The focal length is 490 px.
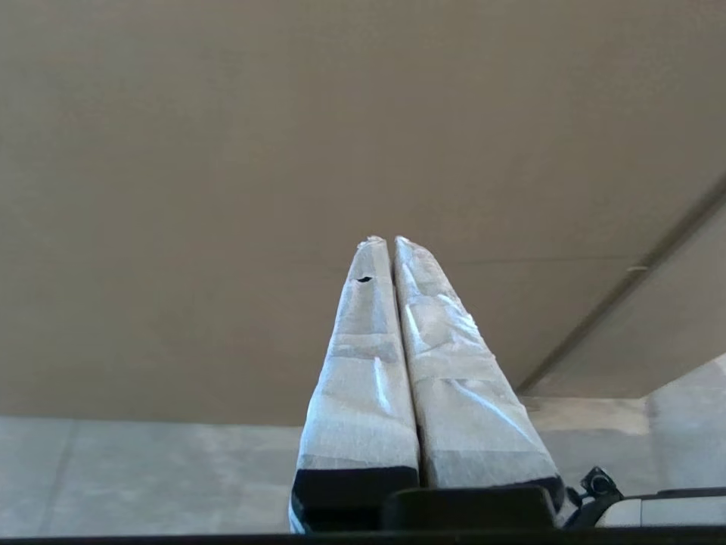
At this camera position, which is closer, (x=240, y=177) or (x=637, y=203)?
(x=240, y=177)

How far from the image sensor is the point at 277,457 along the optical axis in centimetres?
71.5

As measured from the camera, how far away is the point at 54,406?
0.684m

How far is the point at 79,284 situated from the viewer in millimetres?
379

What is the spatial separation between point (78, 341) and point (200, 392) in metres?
0.177

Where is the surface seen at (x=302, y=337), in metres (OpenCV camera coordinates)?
(-0.057, 0.061, 0.458)

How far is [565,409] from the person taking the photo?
74.7cm

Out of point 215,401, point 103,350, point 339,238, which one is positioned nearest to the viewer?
point 339,238

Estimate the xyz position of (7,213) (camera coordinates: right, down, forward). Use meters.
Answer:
(-0.222, -0.037, 0.300)

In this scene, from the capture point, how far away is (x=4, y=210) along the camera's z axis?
0.979 ft

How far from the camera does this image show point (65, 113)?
0.752 ft

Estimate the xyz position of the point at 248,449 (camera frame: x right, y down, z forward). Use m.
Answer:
(-0.170, 0.261, 0.720)

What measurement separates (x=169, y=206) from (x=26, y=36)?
112mm

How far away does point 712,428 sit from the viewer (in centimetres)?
73.9

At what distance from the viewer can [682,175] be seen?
12.55 inches

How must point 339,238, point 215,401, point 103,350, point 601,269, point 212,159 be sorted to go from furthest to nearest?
point 215,401
point 103,350
point 601,269
point 339,238
point 212,159

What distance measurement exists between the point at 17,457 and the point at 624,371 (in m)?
0.869

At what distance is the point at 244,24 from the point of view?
20.3 centimetres

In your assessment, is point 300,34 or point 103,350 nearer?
point 300,34

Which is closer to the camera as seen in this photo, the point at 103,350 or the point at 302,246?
the point at 302,246

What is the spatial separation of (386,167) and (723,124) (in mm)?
192

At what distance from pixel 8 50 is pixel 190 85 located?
0.073 meters

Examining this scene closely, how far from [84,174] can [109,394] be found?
0.455 meters
